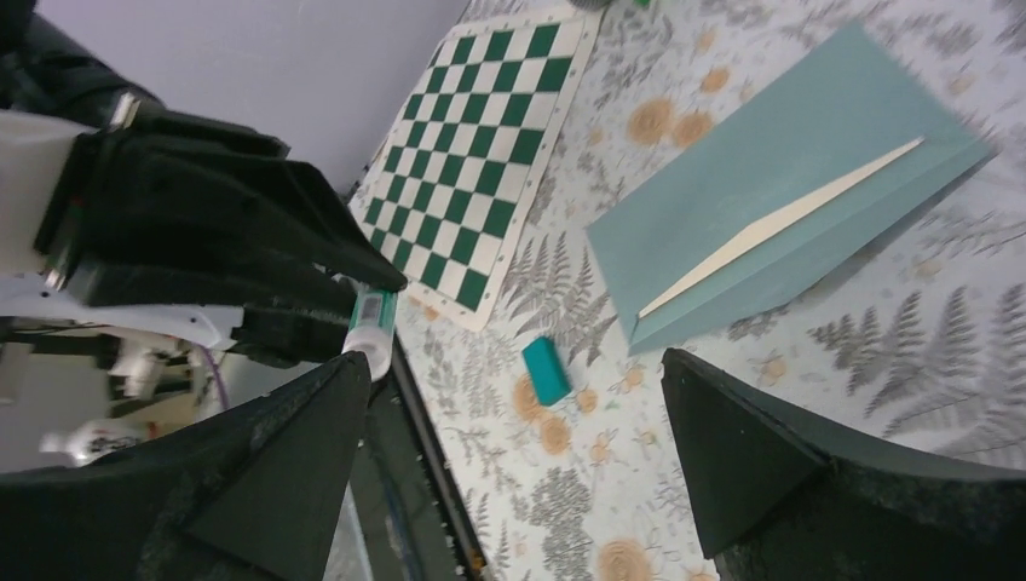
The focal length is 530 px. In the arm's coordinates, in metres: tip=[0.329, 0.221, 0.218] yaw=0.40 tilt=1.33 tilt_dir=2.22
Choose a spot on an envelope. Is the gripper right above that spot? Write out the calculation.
Envelope: at (774, 182)
Going straight down, the gripper lands at: (785, 422)
Offset right in the picture ≈ 0.020 m, ignoring height (the point only appears left of the landing spot because of the viewpoint)
Offset up in the picture ≈ 0.147 m
Picture right, in the arm's axes = (cos(yaw), sin(yaw)) = (cos(0.40), sin(0.40)) = (0.921, 0.389)
Picture up, in the arm's axes = (-sin(yaw), cos(yaw)) = (-0.389, 0.921)
Move = offset right * picture right + offset up * picture up = 0.020 * (0.921, 0.389) + 0.147 * (-0.389, 0.921) = (-0.039, 0.143) m
Target = tip + move = (0.329, 0.221) + (-0.039, 0.143) = (0.290, 0.364) m
Length of the move = sqrt((-0.039)^2 + 0.143^2) = 0.148 m
Lined up (within 0.02 m)? 0.148 >= 0.02, so no
